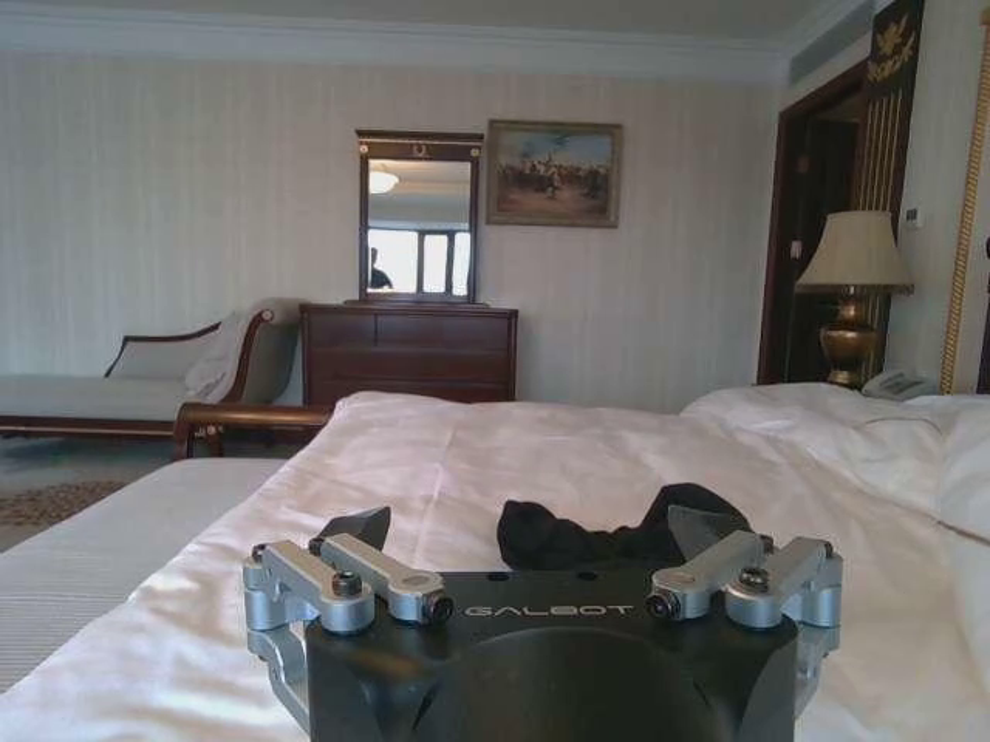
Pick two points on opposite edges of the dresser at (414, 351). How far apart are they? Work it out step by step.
Actual size ≈ 113.6 cm
Endpoints: (304, 354), (516, 350)
Size in pixels = √((516 − 304)² + (354 − 350)²) = 212 px
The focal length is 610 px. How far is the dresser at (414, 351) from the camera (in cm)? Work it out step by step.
Depth = focal length × actual size / size in pixels = 610 × 113.6 / 212 = 326.9 cm
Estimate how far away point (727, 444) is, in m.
1.338
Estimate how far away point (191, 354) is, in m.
3.557
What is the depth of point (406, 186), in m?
3.601
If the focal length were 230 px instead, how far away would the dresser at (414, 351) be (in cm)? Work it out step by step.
Depth = focal length × actual size / size in pixels = 230 × 113.6 / 212 = 123.2 cm
